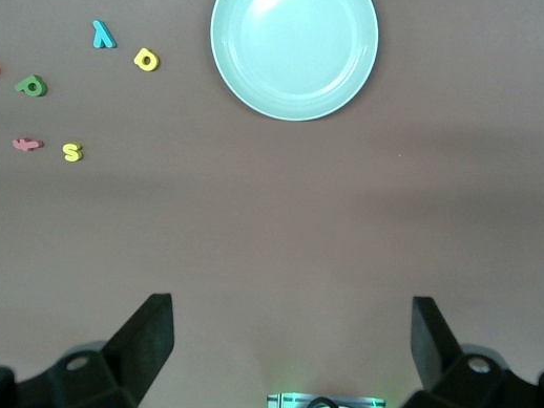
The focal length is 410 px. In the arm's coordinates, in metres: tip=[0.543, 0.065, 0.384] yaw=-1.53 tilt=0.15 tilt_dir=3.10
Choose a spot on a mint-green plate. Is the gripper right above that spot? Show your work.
Mint-green plate: pixel (295, 27)
Spot straight below the gripper: (315, 126)
Gap right in the image ≈ -0.022 m
Gap up in the image ≈ 0.125 m
Image right, in the arm's axes = (cos(yaw), sin(yaw)) = (cos(-1.53), sin(-1.53)) = (0.041, -0.999)
Image up, in the arm's axes = (-sin(yaw), cos(yaw)) = (0.999, 0.041)
Move = gap right × image right + gap up × image up = -0.022 × (0.041, -0.999) + 0.125 × (0.999, 0.041) = (0.124, 0.027) m
New position = tip + move = (0.543, 0.065) + (0.124, 0.027) = (0.667, 0.092) m
Distance to move = √(0.124² + 0.027²) = 0.127 m
Lined up (within 0.02 m)? 0.127 ≥ 0.02, so no
